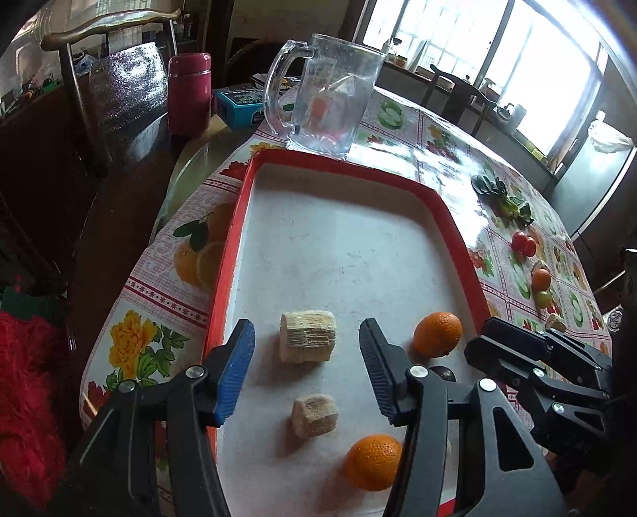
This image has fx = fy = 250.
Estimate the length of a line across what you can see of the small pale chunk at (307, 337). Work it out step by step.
Actual span ≈ 2.9 cm
Edge pixels: (307, 310), (307, 361)
Span in the image = 361 - 310 = 51 px
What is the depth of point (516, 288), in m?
0.238
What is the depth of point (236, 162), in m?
0.243
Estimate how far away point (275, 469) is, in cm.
9.8
